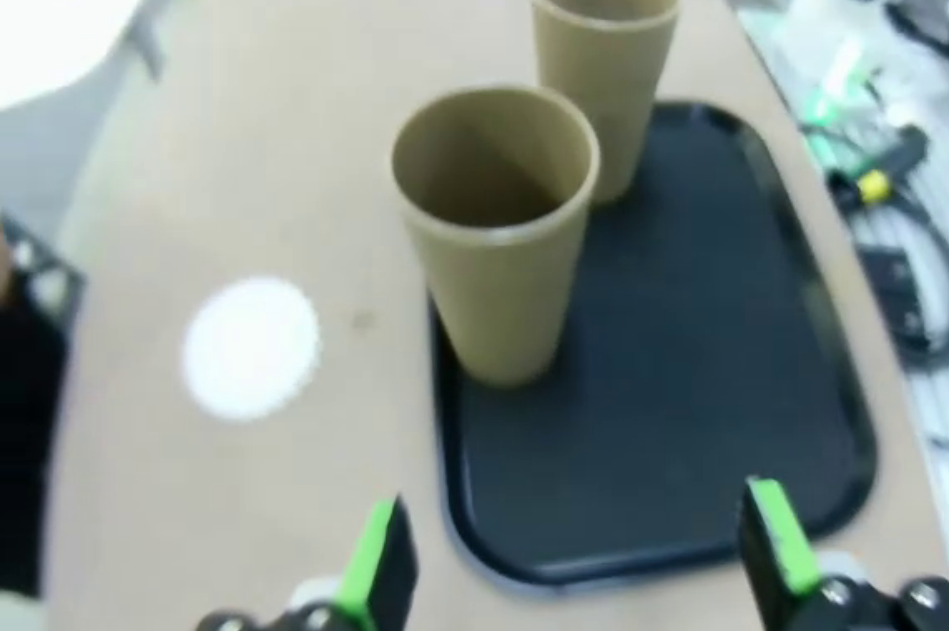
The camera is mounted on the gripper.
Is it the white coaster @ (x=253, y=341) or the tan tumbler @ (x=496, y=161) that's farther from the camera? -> white coaster
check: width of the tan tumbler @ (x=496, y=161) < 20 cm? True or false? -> true
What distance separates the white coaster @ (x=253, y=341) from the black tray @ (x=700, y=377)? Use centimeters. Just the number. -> 29.1
